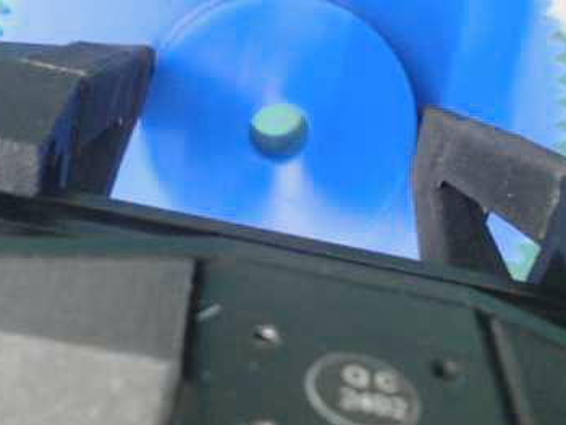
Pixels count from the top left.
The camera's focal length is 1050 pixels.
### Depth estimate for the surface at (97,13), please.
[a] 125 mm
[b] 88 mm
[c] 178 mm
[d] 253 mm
[c]

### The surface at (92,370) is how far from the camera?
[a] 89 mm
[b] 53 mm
[a]

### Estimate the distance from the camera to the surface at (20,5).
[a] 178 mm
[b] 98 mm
[a]

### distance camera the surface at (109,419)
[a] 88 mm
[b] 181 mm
[a]

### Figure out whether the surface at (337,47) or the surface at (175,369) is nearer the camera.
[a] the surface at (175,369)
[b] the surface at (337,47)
[a]

